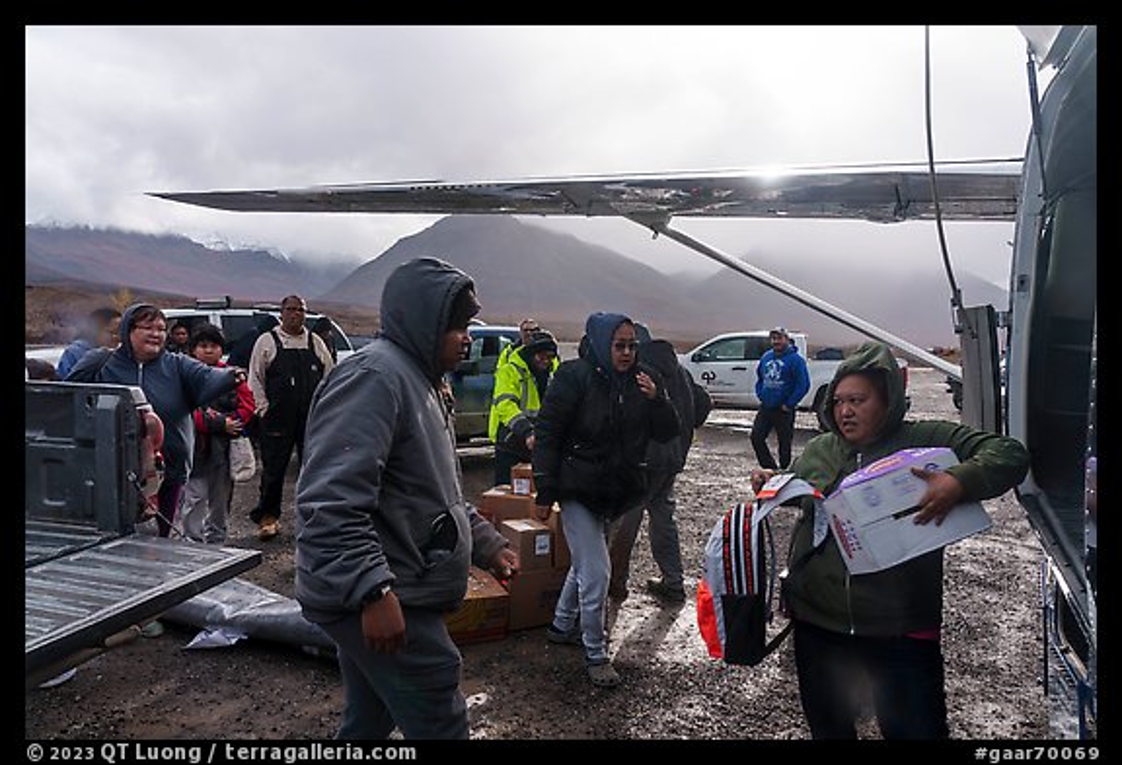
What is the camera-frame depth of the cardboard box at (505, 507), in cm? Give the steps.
Edge pixels: (477, 505), (533, 505)
True size across the line of sight ≈ 38.8 cm
Size in pixels = 533 - 477 = 56 px
Focal length ≈ 790 px
Distance = focal length · true size / size in pixels = 790 · 38.8 / 56 = 547.4 cm
